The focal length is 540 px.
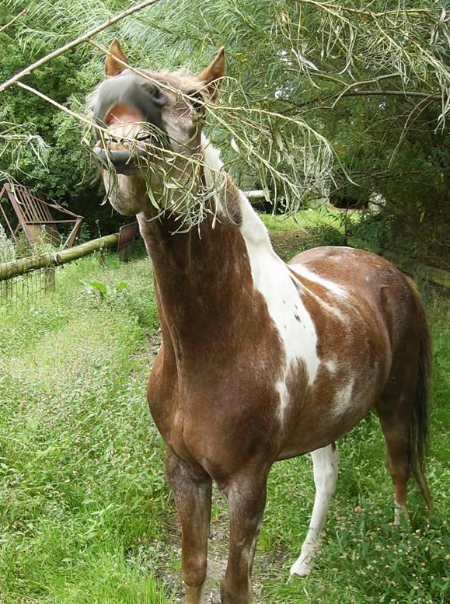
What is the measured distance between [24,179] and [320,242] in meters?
7.16

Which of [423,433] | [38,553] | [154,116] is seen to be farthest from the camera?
[423,433]

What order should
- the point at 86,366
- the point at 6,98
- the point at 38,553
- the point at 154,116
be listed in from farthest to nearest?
the point at 6,98, the point at 86,366, the point at 38,553, the point at 154,116

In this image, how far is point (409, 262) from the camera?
7.13m

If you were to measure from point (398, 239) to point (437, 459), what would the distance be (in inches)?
174

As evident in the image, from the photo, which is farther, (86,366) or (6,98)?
(6,98)

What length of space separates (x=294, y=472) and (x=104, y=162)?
269cm

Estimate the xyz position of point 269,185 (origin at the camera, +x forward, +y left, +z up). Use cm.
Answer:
(131, -11, 28)

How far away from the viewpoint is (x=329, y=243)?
908 centimetres

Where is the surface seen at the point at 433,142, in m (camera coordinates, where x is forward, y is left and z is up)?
(5.19, -2.01, 1.54)

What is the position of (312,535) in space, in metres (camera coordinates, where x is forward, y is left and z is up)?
(2.73, -0.43, -1.15)

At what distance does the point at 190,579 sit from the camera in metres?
2.12

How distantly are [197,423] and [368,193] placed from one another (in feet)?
18.9

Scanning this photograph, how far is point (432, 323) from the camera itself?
5.79m

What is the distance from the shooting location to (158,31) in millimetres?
3791

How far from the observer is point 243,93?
128 centimetres

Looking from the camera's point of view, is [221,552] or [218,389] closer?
[218,389]

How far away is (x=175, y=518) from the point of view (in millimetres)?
3103

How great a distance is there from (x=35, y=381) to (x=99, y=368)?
0.59 meters

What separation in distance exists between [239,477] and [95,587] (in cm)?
98

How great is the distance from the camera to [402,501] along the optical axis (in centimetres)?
290

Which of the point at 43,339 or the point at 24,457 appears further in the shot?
the point at 43,339

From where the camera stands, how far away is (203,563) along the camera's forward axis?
211 cm
